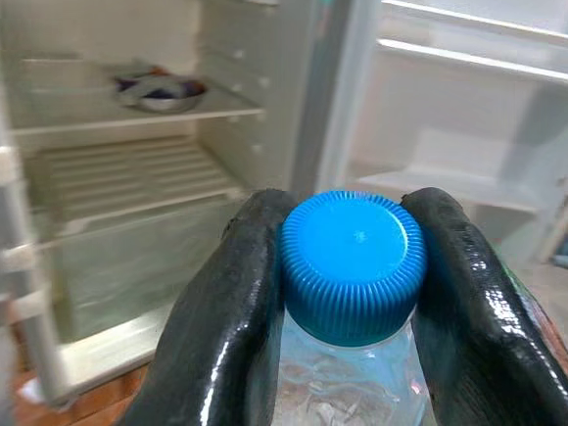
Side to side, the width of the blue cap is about 2.7 centimetres.
